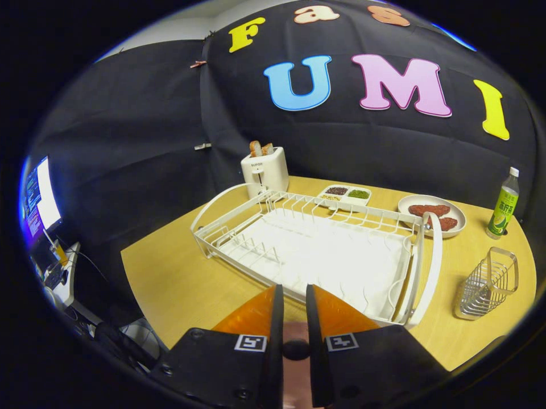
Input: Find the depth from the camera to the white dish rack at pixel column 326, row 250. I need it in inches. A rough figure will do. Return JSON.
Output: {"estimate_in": 14}
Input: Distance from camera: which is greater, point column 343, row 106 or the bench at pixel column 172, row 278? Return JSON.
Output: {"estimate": "point column 343, row 106"}
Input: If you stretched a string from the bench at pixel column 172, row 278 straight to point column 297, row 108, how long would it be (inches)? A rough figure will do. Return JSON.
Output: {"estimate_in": 31}
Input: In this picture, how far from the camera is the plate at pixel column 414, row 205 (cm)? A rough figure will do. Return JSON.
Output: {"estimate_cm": 40}
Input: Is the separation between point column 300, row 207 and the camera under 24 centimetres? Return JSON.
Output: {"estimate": false}
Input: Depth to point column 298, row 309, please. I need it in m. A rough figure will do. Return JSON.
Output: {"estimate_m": 0.23}
